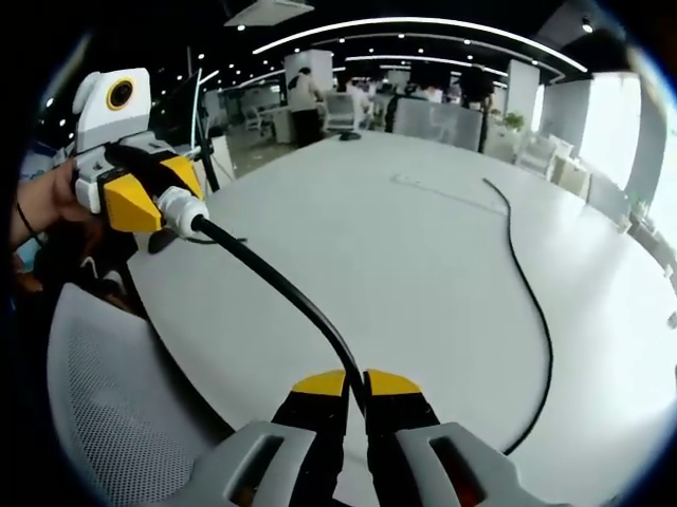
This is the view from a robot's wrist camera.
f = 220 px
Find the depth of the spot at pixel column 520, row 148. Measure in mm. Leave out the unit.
1934
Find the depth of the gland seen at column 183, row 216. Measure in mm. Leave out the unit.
82
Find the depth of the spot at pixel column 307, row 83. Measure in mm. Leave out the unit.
2446
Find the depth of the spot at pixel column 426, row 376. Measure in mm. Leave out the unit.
198
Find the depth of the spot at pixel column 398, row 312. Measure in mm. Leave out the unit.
259
